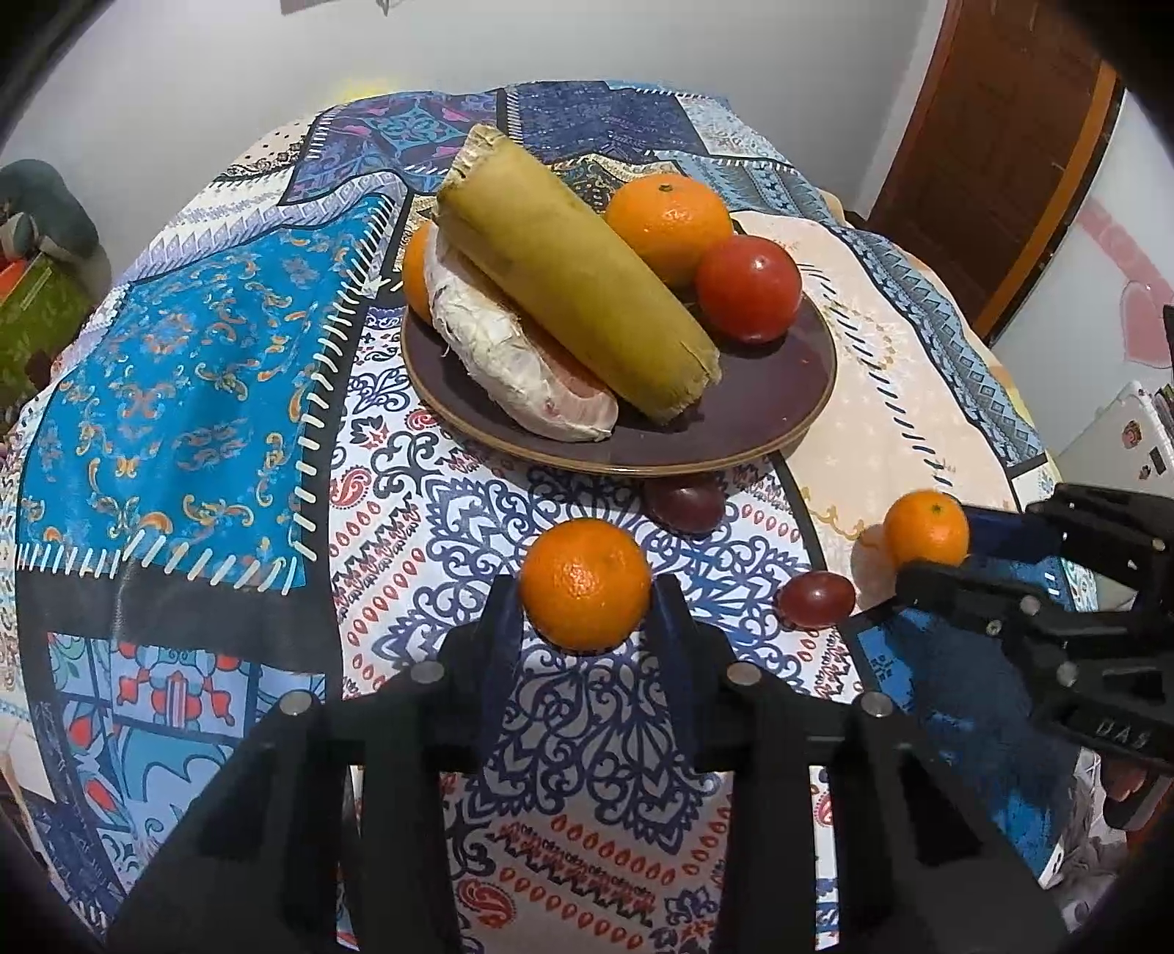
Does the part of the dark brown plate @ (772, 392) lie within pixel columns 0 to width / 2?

no

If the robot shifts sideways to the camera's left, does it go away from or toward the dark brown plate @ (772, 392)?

away from

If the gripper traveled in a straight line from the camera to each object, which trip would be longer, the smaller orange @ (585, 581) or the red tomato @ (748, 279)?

the red tomato

